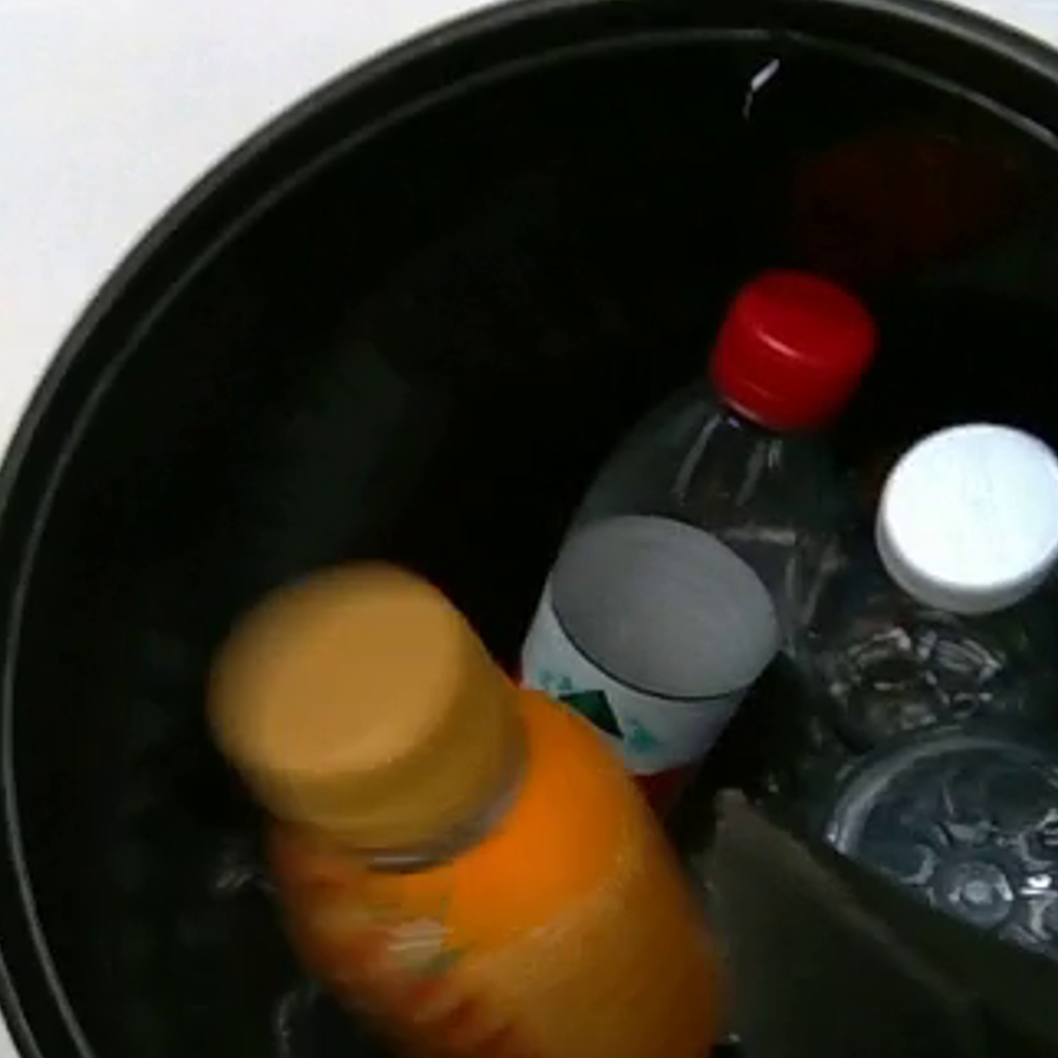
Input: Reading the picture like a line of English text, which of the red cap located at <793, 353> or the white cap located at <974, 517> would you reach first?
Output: the red cap
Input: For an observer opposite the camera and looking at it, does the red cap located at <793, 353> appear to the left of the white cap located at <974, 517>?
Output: no
